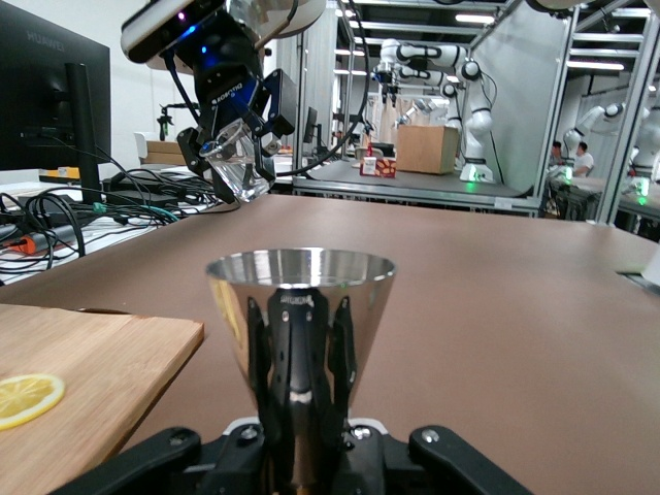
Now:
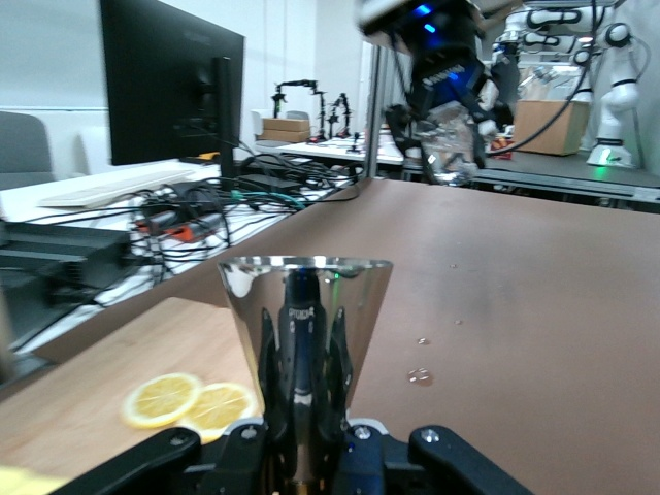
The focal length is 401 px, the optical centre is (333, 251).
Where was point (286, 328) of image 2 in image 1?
moved
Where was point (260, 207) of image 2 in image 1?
[128, 220]
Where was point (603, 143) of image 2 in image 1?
[470, 162]
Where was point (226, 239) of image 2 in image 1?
[77, 250]
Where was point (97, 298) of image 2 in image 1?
out of view
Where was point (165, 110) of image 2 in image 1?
[6, 116]
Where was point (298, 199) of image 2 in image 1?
[173, 212]
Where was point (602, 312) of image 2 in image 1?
[446, 289]
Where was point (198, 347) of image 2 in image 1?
[7, 347]
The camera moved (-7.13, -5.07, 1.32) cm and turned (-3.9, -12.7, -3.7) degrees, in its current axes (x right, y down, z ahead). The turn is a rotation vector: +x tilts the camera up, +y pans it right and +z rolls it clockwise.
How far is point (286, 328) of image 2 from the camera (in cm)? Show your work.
In image 1: it moved, so can't triangulate
Depth by eye ~ 9.4 cm
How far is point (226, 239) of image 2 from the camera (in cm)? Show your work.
In image 1: (77, 250)
Lens distortion: small
Corrected for the turn = (77, 250) rotated by (3.9, 12.7, 3.7) degrees = (189, 212)
Parallax in x = 189 - 226 = -37 px
Pixels from centre = 189 - 333 = -144 px
Depth = (focal length * move right - pixels from centre * move ahead) / parallax = (401 * (-7.13) - (-144) * 1.32) / (-37) = (-2859.13 - (-190.08)) / (-37) = -2669.05 / (-37) = 72.1 cm
